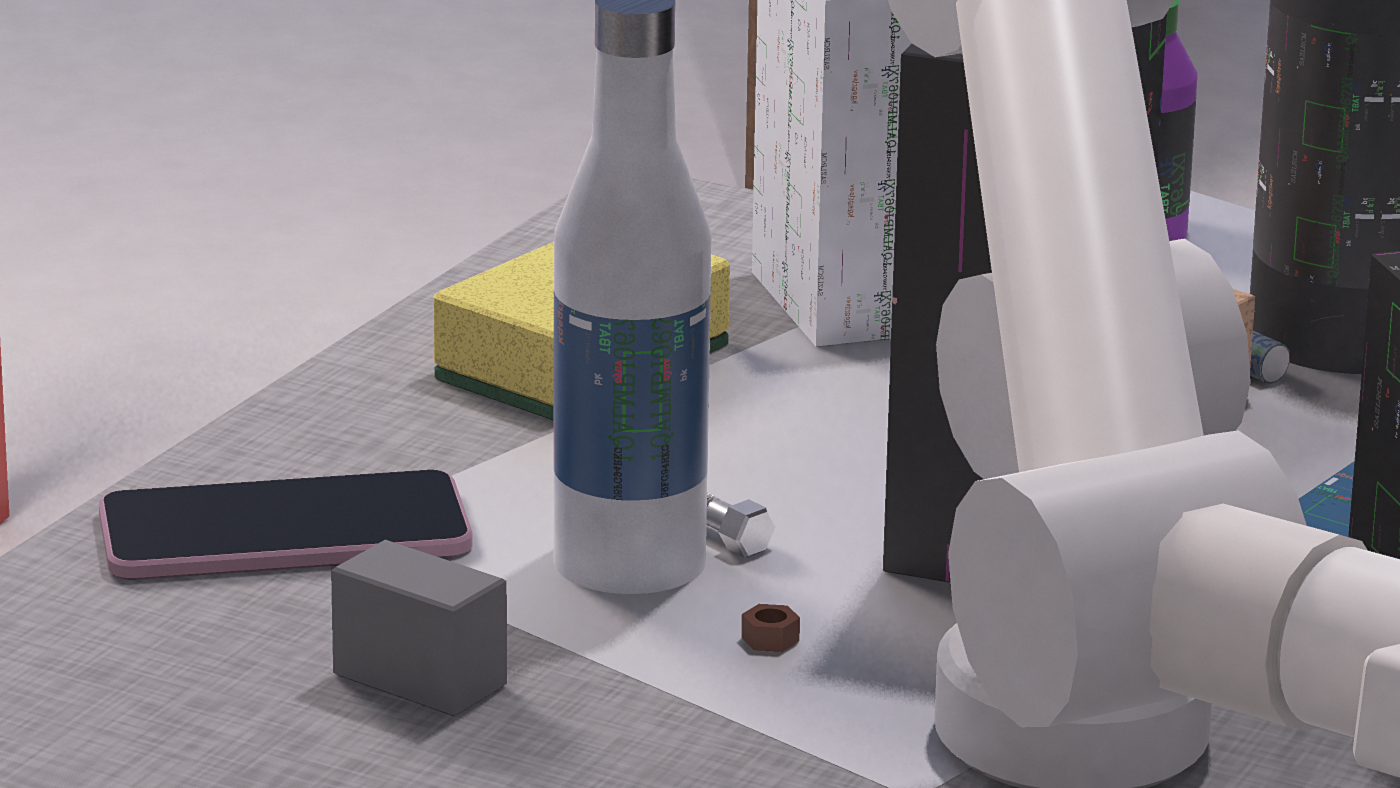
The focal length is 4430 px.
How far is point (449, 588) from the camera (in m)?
1.614
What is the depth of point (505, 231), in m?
3.773
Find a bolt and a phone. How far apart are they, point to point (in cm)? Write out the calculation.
Bolt: at (741, 525), depth: about 173.6 cm
Phone: at (279, 523), depth: about 174.7 cm
Difference in the image plane: about 18.2 cm
Depth difference = 174.7 - 173.6 = 1.1 cm
Straight-line distance = sqrt(difference in the image plane^2 + depth difference^2) = sqrt(18.2^2 + 1.1^2) = 18.2 cm
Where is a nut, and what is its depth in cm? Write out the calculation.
Position in the image: (770, 627)
Edge pixels: (741, 628), (799, 628)
Size in the image = 799 - 741 = 58 px
Physical size: about 2.2 cm
Distance from the camera = focal length * physical size / size in the image = 4430 * 2.2 / 58 = 168.0 cm
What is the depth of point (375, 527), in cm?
174.5
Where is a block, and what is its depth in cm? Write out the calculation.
Position in the image: (419, 627)
Edge pixels: (332, 598), (506, 656)
Size in the image = sqrt((506 - 332)^2 + (656 - 598)^2) = 183 px
Physical size: about 6.8 cm
Distance from the camera = focal length * physical size / size in the image = 4430 * 6.8 / 183 = 164.6 cm
